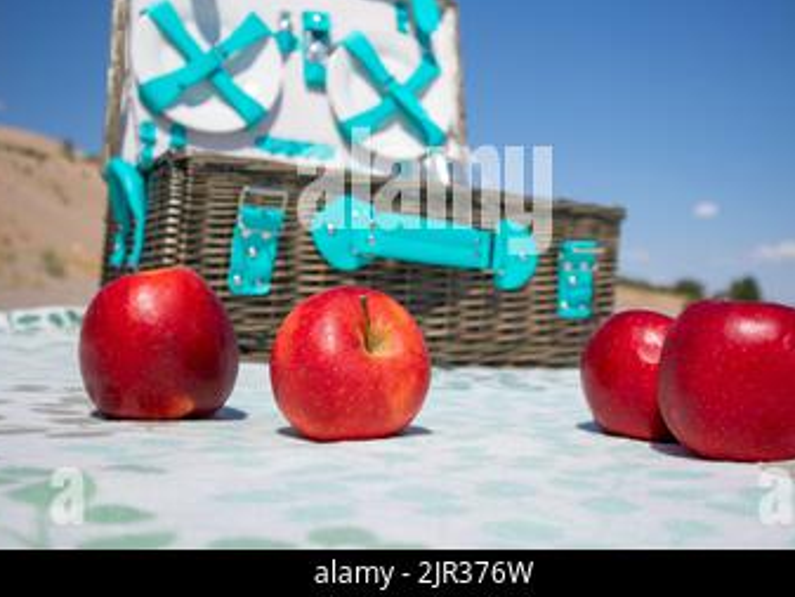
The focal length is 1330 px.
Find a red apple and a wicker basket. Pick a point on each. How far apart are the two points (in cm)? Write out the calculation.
Red apple: at (751, 381), depth ≈ 57.3 cm
Wicker basket: at (416, 286), depth ≈ 91.2 cm
Gap across the image ≈ 14.8 cm
Depth gap = 91.2 - 57.3 = 33.9 cm
Total distance = √(gap across the image² + depth gap²) = √(14.8² + 33.9²) = 37.0 cm
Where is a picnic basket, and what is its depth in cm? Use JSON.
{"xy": [317, 232], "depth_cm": 87.6}
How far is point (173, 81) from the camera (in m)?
1.077
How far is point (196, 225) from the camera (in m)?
0.853
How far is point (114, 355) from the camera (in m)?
0.632
